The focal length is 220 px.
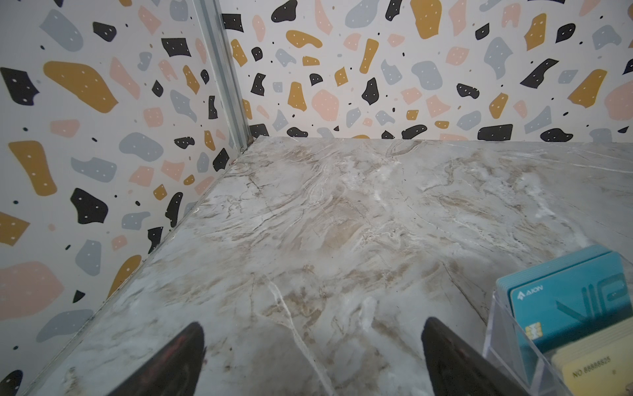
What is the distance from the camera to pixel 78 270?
253mm

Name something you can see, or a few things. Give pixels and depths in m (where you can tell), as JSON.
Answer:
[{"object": "teal card", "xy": [569, 305], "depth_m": 0.134}, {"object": "beige card", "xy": [596, 366]}]

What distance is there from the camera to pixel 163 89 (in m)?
0.341

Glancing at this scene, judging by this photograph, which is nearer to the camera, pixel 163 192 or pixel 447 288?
pixel 447 288

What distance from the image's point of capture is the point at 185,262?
0.843 ft

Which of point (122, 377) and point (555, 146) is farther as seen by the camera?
point (555, 146)

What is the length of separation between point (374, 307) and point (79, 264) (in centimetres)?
32.6

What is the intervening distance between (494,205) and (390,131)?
243mm

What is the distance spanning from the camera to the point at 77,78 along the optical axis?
243 mm

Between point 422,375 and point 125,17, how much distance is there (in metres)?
0.481

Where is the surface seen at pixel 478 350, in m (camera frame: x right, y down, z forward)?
(0.127, 0.102, 0.171)

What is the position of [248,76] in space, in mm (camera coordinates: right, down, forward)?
(-132, -254, 460)

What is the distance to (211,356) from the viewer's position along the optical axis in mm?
183

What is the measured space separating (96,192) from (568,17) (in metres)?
0.676

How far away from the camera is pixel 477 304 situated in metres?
0.196

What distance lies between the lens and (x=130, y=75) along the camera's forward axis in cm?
29.4

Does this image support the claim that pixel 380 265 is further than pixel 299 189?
No

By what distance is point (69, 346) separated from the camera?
204 mm
